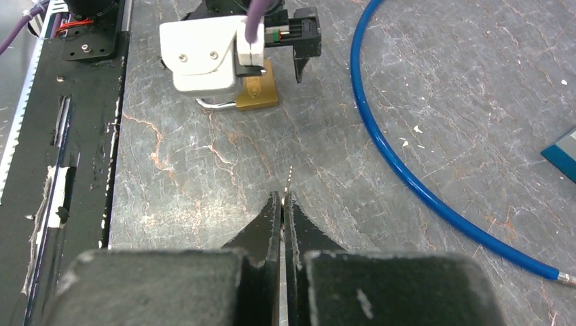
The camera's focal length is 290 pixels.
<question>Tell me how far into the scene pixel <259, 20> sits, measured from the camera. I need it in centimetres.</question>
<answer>about 18.0 centimetres</answer>
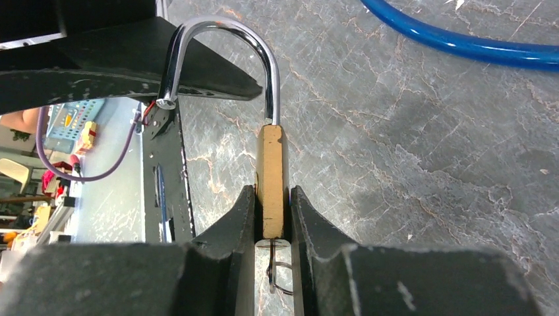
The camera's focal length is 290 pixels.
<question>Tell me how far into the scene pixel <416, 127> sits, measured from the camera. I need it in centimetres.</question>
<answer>about 19.2 centimetres</answer>
